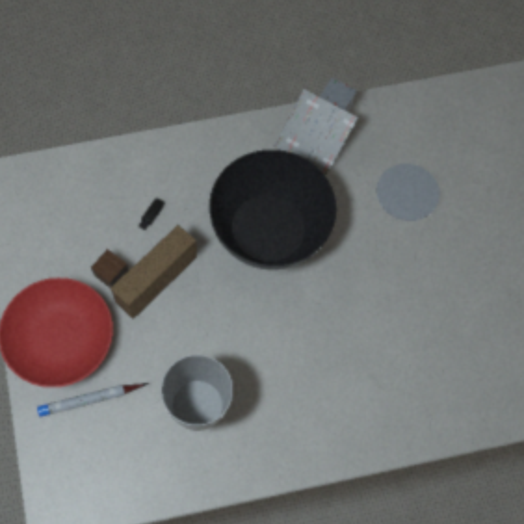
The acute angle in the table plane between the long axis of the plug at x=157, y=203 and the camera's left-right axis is 60°.
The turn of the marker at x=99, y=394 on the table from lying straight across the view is 16°.
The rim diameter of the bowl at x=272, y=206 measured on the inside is 166 mm.
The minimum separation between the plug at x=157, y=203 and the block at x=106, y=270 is 59 mm.
